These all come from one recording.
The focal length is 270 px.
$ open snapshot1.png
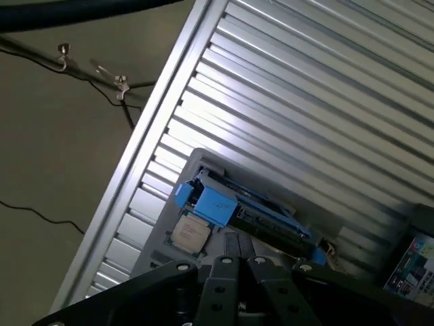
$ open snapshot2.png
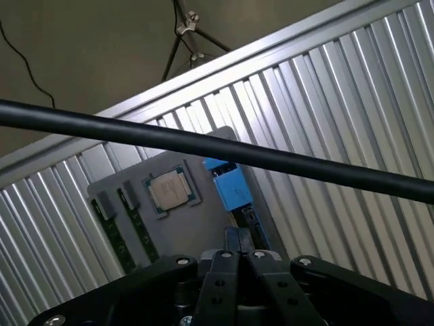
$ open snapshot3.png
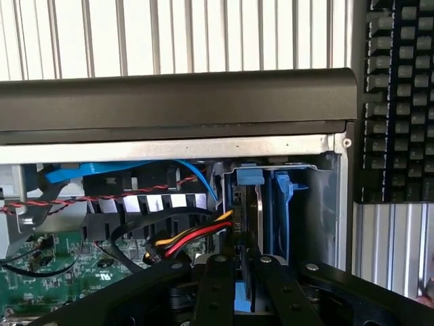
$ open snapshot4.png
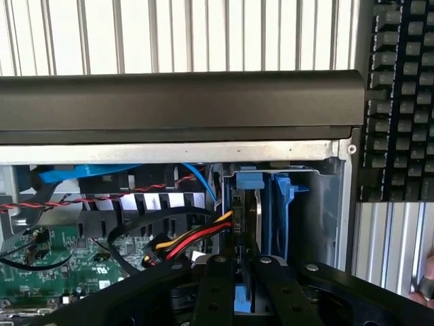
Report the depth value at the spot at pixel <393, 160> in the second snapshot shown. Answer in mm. 340
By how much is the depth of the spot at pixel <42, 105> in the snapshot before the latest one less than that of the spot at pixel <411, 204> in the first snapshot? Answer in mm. 193
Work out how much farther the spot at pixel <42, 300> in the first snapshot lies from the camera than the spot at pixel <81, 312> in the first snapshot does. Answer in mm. 1241
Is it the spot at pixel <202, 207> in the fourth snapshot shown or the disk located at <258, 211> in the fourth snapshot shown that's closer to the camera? disk located at <258, 211> in the fourth snapshot shown
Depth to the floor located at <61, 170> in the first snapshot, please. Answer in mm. 1241
